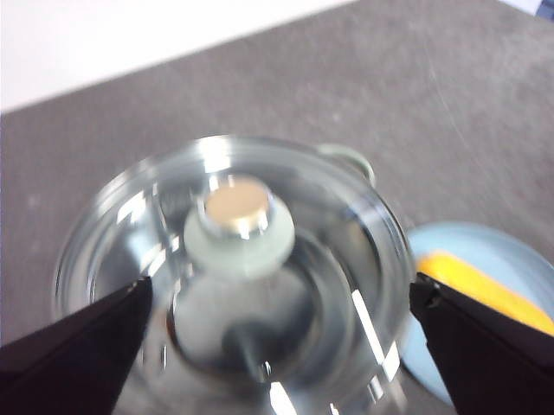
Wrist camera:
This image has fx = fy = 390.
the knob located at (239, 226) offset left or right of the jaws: 2.5 centimetres to the left
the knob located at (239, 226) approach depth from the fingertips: 9.3 centimetres
